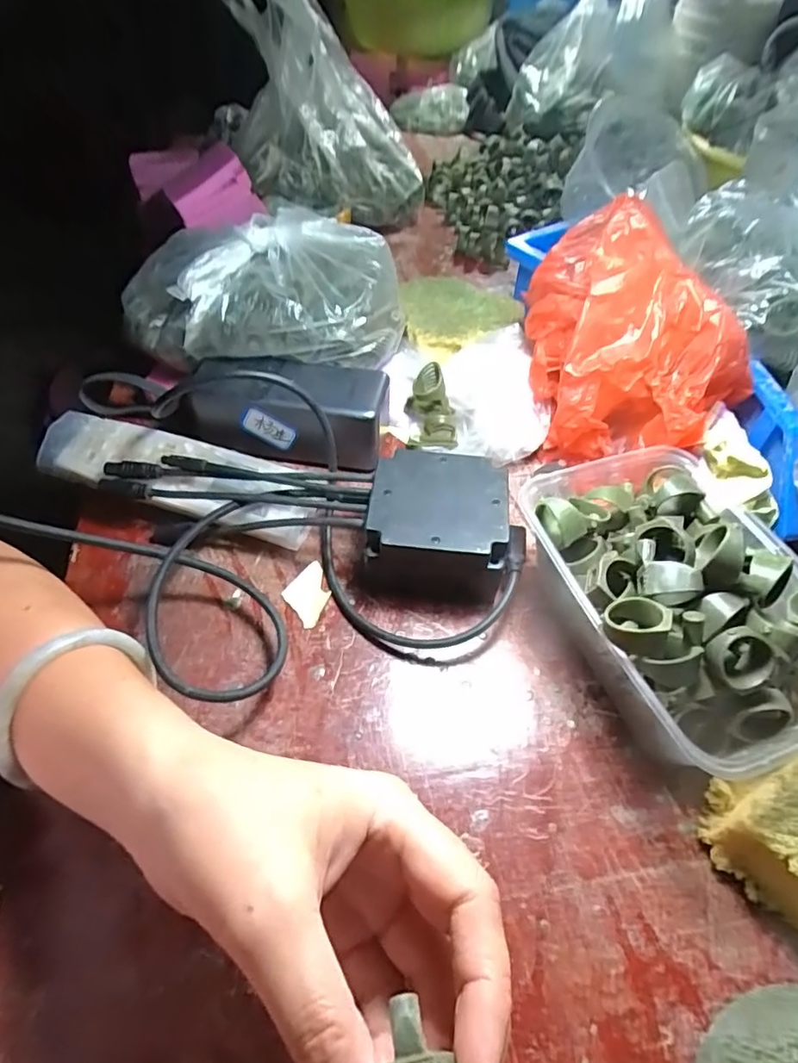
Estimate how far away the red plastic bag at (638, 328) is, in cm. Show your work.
Edges: (629, 194), (629, 451)
Real size: about 16.2 cm
Size in pixels = 451 - 194 = 257 px
Focal length: about 570 px
Depth = focal length * real size / size in pixels = 570 * 16.2 / 257 = 35.9 cm
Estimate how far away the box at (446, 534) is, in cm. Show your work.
Edges: (437, 451), (438, 598)
Real size: about 8.7 cm
Size in pixels = sqrt((438 - 437)^2 + (598 - 451)^2) = 147 px
Depth = focal length * real size / size in pixels = 570 * 8.7 / 147 = 33.7 cm
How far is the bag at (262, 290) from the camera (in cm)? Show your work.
Edges: (122, 293), (398, 284)
Real size: about 19.4 cm
Size in pixels = sqrt((398 - 122)^2 + (293 - 284)^2) = 276 px
Depth = focal length * real size / size in pixels = 570 * 19.4 / 276 = 40.1 cm
